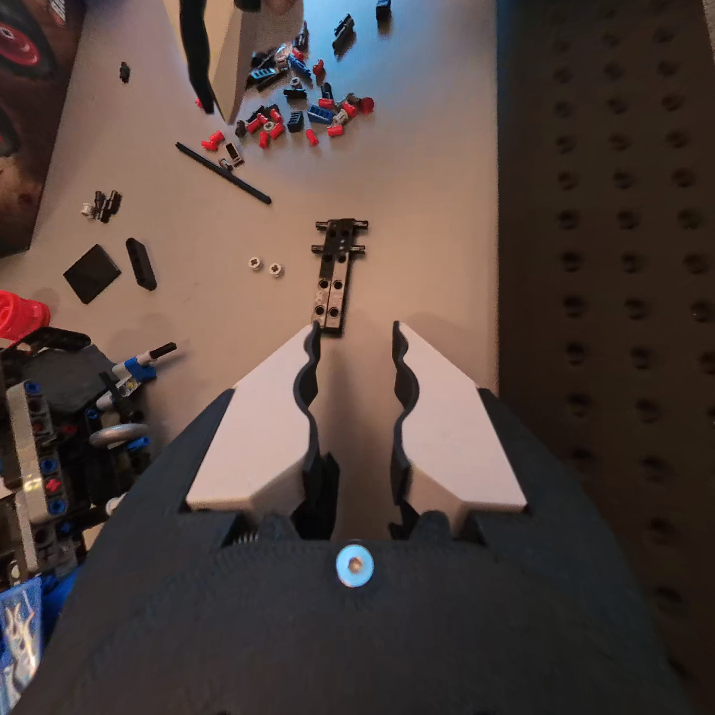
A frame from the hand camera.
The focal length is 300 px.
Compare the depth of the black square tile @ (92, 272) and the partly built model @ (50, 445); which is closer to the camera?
The partly built model
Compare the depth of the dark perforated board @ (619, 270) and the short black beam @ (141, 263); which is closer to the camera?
The dark perforated board
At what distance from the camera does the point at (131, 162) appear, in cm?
22.8 cm
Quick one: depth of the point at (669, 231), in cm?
13.2 cm
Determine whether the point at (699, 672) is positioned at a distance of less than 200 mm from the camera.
Yes
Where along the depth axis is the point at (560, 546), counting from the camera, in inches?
2.2 in
